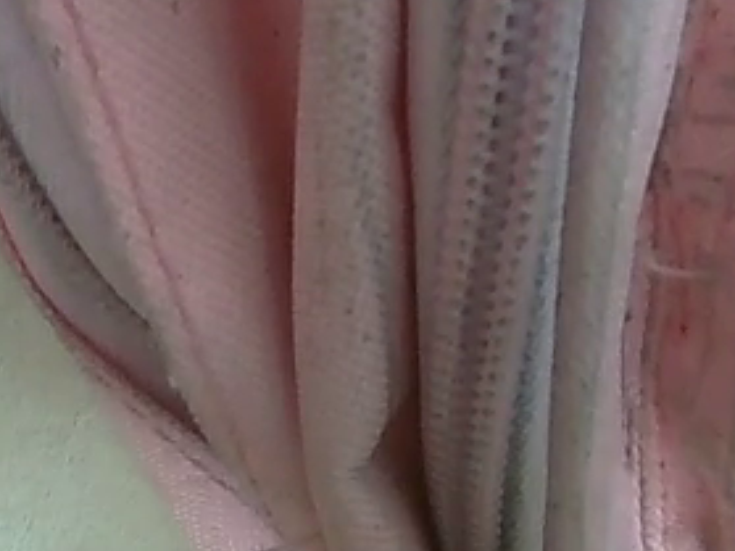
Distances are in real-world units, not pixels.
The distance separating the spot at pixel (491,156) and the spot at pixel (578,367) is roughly 0.8 inches.
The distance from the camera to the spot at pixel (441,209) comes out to 3.2 inches.
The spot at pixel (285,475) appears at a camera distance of 3.8 inches.
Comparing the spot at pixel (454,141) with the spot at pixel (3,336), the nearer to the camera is the spot at pixel (454,141).
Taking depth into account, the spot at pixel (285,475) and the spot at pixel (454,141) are 1.5 inches apart.
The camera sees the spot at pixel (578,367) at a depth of 3.5 inches.
